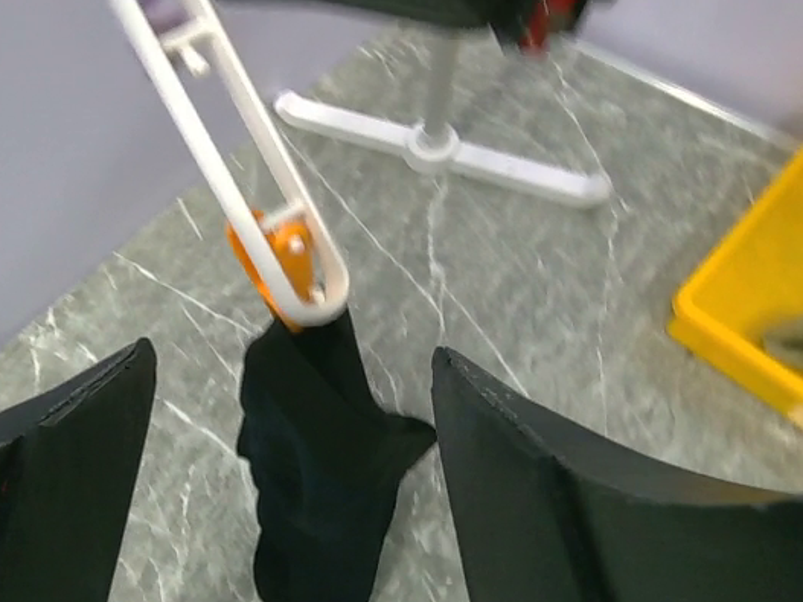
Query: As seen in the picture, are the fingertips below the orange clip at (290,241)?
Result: Yes.
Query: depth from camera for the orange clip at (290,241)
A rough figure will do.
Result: The distance between the lens and the orange clip at (290,241) is 6 inches.
